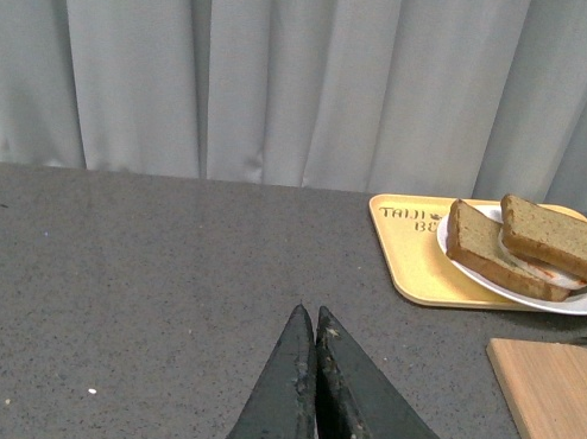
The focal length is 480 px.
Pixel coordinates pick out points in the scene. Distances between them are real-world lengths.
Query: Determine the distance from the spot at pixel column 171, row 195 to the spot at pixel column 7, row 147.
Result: 10.6 inches
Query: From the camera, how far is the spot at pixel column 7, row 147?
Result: 27.2 inches
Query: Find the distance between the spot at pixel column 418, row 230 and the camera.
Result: 25.5 inches
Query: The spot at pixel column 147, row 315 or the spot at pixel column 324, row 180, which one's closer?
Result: the spot at pixel column 147, row 315
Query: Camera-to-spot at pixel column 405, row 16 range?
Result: 23.5 inches
